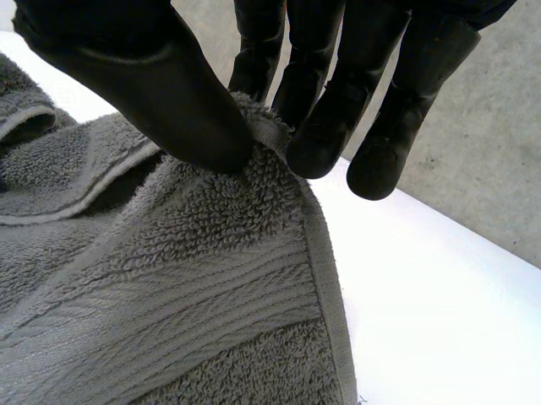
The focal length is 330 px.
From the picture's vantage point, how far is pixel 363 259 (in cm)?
41.3

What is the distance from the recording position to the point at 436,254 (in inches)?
18.78

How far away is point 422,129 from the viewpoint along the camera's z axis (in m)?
0.602

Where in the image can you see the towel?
(186, 296)

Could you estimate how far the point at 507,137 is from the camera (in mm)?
536

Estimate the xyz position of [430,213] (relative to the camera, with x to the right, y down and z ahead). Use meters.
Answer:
(0.293, 0.024, 0.596)

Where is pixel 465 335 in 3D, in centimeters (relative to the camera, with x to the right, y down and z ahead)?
(21.0, 14.5, 35.0)

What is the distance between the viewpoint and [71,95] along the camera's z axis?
0.520 m

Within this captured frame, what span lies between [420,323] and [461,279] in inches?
5.20

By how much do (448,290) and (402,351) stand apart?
13.8 cm

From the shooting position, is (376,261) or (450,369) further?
(376,261)

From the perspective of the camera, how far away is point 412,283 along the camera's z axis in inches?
15.81

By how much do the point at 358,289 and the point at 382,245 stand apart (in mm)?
109

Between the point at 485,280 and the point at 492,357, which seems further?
the point at 485,280

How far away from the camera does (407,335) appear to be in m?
0.331

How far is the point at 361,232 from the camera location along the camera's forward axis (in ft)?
1.513

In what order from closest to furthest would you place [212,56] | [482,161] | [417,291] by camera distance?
1. [417,291]
2. [482,161]
3. [212,56]
